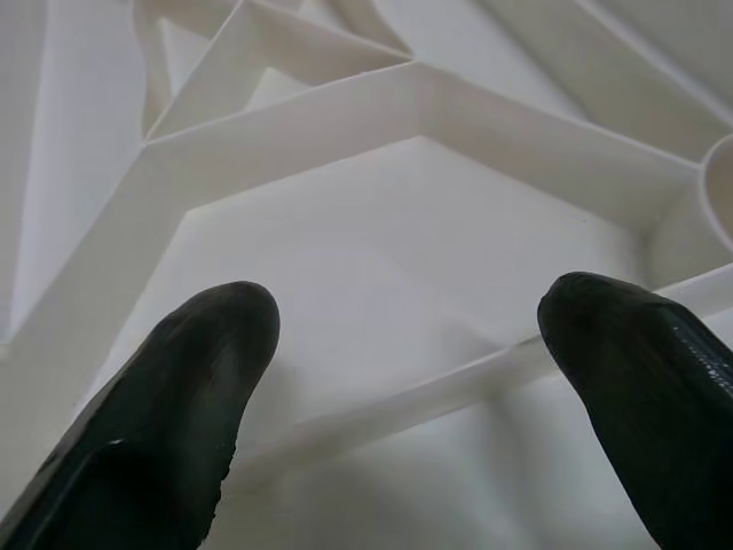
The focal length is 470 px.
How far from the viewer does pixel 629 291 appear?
79 mm

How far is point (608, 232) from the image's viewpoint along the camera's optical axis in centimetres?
14.9

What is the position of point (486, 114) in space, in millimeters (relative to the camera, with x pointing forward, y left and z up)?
(163, -41, 57)

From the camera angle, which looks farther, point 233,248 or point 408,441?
point 233,248

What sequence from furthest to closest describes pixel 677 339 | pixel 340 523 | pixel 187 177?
pixel 187 177
pixel 340 523
pixel 677 339

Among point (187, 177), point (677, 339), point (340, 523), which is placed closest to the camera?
point (677, 339)

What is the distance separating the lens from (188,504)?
62 mm

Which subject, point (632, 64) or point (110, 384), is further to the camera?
point (632, 64)

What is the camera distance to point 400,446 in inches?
4.64

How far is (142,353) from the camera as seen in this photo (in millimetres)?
73

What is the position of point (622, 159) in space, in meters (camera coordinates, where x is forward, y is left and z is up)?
(0.143, -0.079, 0.036)

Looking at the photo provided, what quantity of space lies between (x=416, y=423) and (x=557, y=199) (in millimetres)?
92

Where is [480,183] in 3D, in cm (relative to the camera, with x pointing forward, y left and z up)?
(16.6, -4.0, 3.2)

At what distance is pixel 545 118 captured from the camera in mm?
153

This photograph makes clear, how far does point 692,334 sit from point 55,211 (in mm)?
172

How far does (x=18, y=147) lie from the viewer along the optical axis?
0.17m

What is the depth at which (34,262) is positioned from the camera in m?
0.14

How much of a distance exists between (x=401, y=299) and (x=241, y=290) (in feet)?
0.20

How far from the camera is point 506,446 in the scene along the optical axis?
115mm

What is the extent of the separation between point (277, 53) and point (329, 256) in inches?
4.33

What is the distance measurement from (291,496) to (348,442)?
19mm

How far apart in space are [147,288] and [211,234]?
28mm

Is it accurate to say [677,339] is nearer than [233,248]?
Yes
